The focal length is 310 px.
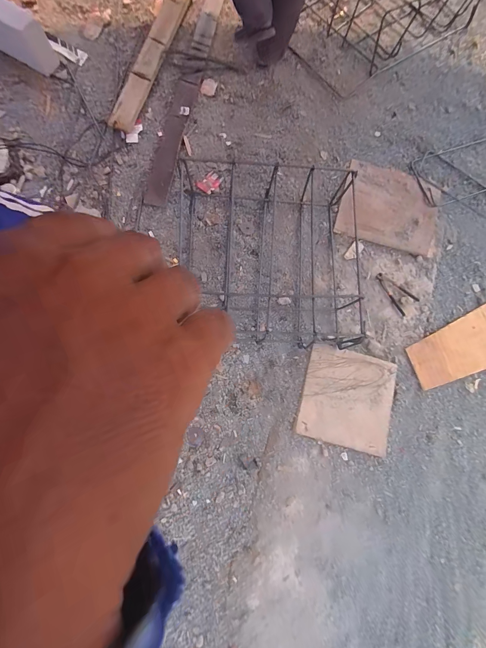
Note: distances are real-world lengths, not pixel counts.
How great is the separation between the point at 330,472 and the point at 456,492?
532mm

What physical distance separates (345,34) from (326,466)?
2236mm

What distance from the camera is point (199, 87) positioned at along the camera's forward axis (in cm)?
153.9

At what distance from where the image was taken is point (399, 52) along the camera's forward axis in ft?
5.48

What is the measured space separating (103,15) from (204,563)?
102.02 inches

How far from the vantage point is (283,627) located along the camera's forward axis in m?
1.19

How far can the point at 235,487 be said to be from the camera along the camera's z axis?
4.091 ft

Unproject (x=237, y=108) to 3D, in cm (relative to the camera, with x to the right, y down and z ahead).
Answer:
(-2.8, -110.7, 156.7)

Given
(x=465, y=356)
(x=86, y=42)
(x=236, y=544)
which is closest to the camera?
(x=236, y=544)

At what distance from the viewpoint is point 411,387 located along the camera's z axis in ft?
4.42

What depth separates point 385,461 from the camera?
1278 mm

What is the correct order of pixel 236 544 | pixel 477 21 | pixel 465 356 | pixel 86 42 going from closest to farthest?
pixel 236 544 → pixel 465 356 → pixel 86 42 → pixel 477 21

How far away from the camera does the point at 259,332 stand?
4.406ft

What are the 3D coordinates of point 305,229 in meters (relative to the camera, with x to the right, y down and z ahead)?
(0.297, -0.453, 1.459)

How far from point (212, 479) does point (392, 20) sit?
97.63 inches

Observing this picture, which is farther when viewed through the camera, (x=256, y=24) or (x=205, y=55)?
(x=205, y=55)

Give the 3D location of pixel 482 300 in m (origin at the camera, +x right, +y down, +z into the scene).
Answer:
(1.133, -0.109, 1.443)

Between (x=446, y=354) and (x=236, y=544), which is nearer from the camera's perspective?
(x=236, y=544)

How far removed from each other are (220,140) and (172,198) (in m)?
0.39

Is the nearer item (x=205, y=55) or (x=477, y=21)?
(x=205, y=55)

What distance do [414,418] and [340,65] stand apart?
1.84m

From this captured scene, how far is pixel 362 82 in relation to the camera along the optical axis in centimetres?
160.3

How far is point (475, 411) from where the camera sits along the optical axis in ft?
4.41
